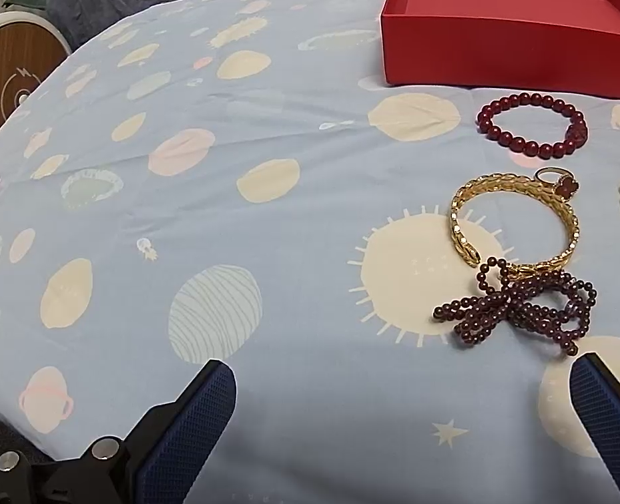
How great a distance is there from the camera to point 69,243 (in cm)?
23.2

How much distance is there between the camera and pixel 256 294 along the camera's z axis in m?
0.177

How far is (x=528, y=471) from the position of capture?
107mm

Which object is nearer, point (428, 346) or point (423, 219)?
point (428, 346)

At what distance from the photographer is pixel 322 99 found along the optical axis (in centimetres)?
25.6

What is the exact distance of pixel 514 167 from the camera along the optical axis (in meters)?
0.186

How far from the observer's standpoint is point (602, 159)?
0.176 metres

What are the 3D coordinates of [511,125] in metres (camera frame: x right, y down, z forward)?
(0.113, -0.073, 0.206)

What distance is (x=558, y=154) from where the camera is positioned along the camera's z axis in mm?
183

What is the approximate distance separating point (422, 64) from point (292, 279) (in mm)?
158

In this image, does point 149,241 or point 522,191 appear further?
point 149,241

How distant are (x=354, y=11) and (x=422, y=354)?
343 millimetres

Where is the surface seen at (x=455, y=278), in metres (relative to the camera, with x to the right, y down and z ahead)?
(0.058, 0.011, 0.158)

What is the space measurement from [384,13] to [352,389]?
0.212 meters

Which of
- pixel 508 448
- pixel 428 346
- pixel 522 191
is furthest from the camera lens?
pixel 522 191

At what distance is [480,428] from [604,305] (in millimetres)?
72

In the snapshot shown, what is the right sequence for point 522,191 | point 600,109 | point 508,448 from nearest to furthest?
point 508,448, point 522,191, point 600,109

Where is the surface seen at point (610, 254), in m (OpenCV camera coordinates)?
(0.129, 0.002, 0.144)

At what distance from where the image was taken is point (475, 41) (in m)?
0.207

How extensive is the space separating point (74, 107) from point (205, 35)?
0.162 m

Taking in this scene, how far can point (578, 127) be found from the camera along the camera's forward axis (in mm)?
187

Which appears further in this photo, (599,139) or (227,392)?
(599,139)

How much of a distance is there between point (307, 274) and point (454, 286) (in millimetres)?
62
